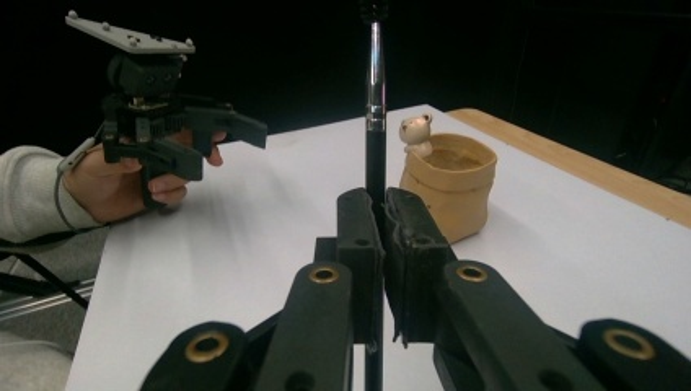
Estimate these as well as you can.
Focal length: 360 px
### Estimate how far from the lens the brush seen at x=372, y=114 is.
8.3 cm

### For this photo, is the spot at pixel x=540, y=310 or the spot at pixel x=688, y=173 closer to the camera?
The spot at pixel x=540, y=310

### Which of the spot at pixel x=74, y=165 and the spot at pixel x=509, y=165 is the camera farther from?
The spot at pixel x=509, y=165

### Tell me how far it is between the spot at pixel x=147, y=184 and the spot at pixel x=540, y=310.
35.6 cm

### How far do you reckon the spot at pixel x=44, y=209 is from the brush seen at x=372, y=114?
36.9 cm

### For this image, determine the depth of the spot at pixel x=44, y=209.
32.1 cm

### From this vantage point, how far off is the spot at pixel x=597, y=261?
29.3 cm

